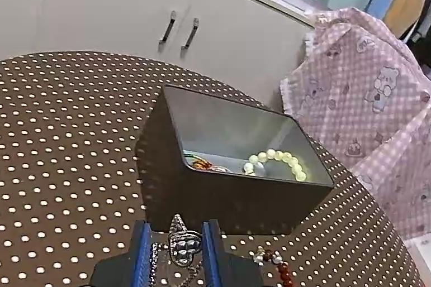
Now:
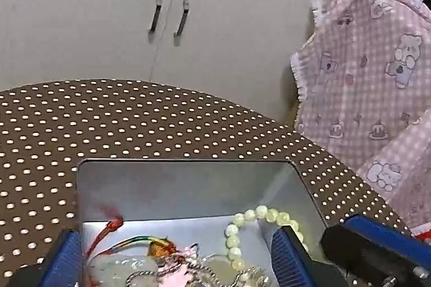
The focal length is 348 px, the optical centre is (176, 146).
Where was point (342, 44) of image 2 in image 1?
[329, 73]
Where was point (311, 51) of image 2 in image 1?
[300, 77]
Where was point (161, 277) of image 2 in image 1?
hidden
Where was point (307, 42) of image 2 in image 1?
[297, 69]
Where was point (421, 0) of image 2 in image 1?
[404, 41]
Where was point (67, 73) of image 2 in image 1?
hidden
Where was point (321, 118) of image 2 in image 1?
hidden
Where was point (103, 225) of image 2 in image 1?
hidden
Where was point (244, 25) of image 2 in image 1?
[243, 47]
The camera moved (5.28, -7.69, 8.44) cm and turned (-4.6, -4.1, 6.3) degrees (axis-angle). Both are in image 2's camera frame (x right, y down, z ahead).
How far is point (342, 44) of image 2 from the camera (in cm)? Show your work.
Same point in image 1: (329, 73)
Lens distortion: too large to triangulate
Depth: about 85.4 cm
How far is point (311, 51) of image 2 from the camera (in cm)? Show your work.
Same point in image 1: (300, 77)
Lens distortion: too large to triangulate
Depth: about 91.2 cm
